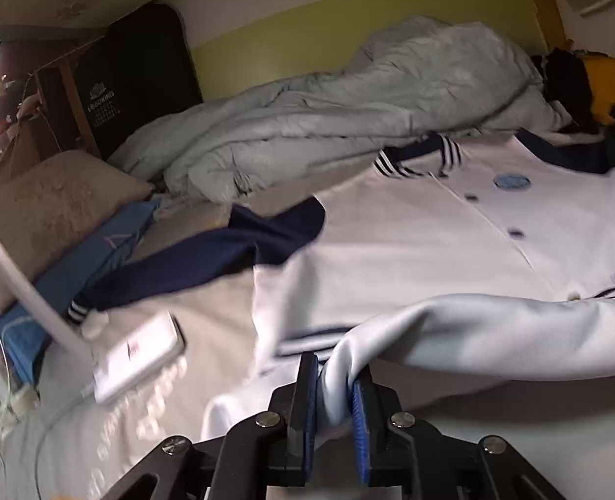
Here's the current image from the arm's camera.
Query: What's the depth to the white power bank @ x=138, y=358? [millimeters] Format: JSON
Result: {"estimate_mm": 271}
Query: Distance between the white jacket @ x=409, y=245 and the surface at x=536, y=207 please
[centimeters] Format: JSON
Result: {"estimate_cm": 18.5}
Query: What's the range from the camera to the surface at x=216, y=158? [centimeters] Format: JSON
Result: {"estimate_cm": 71.4}
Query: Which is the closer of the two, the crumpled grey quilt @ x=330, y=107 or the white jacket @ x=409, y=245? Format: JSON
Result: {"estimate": "white jacket"}
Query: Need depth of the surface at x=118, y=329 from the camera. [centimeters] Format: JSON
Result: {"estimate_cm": 37.2}
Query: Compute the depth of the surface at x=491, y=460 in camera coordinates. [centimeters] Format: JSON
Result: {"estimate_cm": 4.8}
